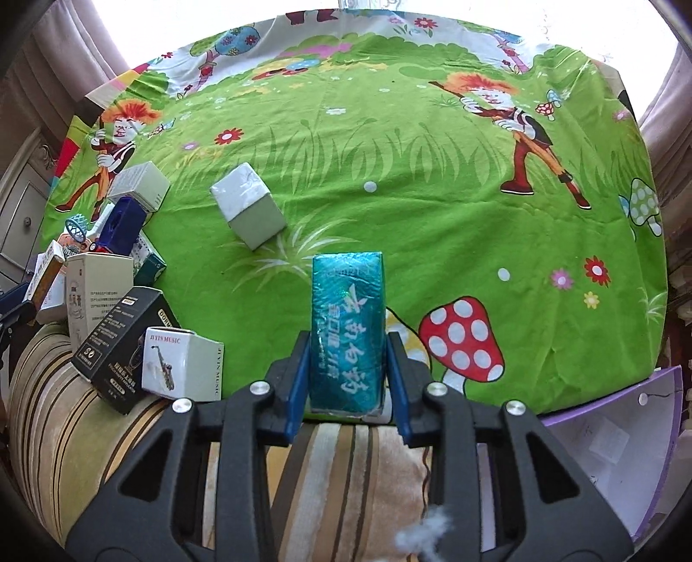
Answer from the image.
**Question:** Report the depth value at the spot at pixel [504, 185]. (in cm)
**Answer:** 19.7 cm.

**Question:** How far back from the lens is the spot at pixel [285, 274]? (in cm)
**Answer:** 18.0 cm.

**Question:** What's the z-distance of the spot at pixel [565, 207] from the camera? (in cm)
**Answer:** 18.5 cm.

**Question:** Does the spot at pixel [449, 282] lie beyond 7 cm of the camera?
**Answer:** Yes.

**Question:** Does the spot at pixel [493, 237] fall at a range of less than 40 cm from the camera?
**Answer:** Yes.

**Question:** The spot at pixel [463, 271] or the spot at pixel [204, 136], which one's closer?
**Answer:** The spot at pixel [463, 271].

